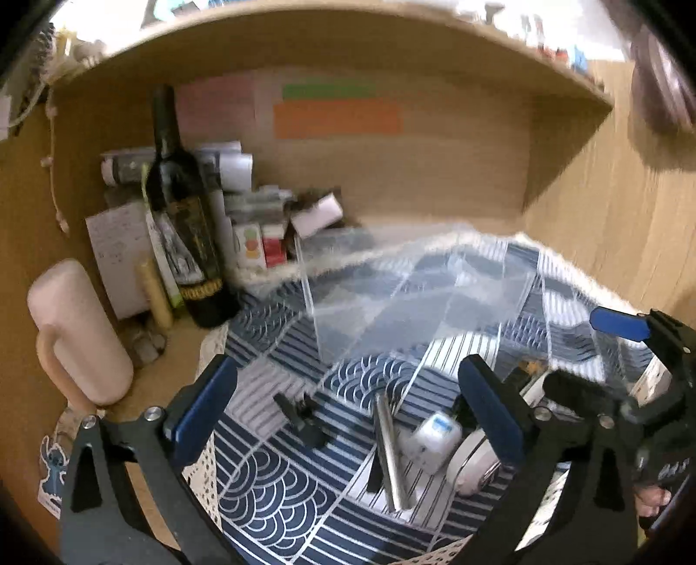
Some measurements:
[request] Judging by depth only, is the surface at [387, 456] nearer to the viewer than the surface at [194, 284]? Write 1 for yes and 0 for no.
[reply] 1
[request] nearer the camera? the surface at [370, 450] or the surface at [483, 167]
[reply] The surface at [370, 450]
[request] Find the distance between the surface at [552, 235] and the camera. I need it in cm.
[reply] ~42.2 centimetres
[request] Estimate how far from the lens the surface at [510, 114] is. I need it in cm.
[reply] ~38.4 centimetres
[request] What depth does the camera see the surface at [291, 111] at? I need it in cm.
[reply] ~34.5 centimetres
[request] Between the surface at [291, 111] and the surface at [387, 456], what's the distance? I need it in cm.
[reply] ~44.4 centimetres
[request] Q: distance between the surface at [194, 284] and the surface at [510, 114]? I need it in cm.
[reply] ~61.0 centimetres
